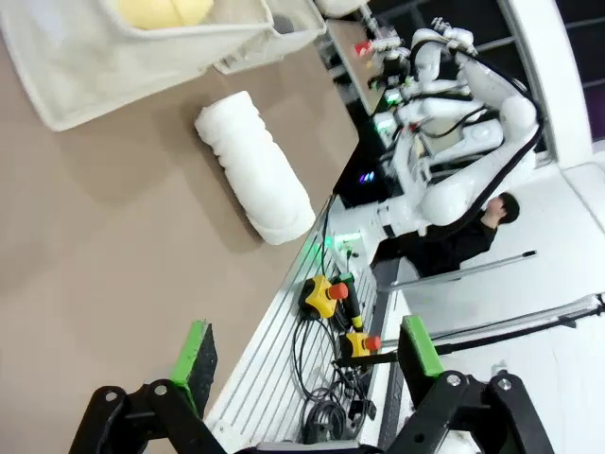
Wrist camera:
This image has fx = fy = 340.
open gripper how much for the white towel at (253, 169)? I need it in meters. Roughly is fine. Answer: 0.08 m
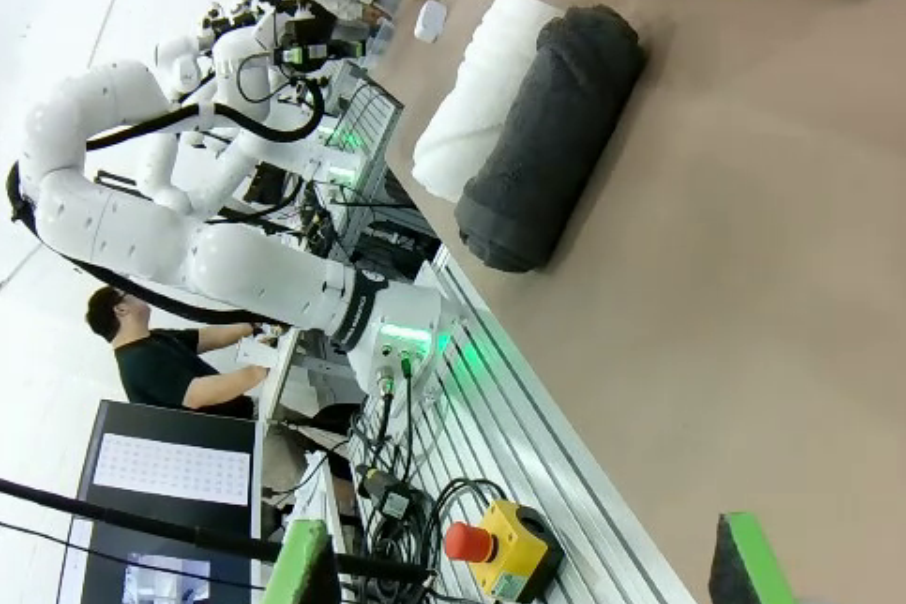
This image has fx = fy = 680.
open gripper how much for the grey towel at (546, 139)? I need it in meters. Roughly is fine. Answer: 0.08 m
